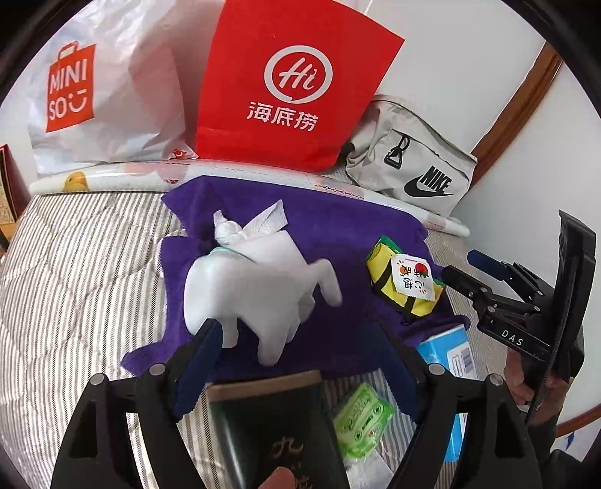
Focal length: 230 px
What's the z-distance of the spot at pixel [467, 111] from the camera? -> 14.8 inches
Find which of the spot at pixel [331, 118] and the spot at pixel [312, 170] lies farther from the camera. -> the spot at pixel [312, 170]
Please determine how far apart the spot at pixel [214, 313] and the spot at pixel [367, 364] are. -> 5.9 inches
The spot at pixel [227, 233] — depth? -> 8.8 inches
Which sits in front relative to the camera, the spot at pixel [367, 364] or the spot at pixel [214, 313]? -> the spot at pixel [214, 313]
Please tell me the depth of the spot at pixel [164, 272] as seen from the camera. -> 6.8 inches
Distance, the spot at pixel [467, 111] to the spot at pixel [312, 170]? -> 19.0 inches
